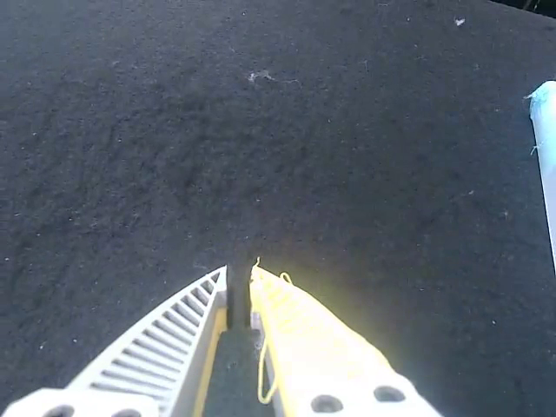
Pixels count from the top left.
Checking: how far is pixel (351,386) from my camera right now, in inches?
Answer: 3.1 in
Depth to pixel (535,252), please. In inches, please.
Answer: 8.6 in
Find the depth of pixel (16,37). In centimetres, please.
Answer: 29.8 cm
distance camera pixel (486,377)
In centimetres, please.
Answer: 18.3 cm
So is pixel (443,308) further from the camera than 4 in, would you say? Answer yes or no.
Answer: Yes
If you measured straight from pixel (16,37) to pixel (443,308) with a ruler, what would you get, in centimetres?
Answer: 34.5 cm
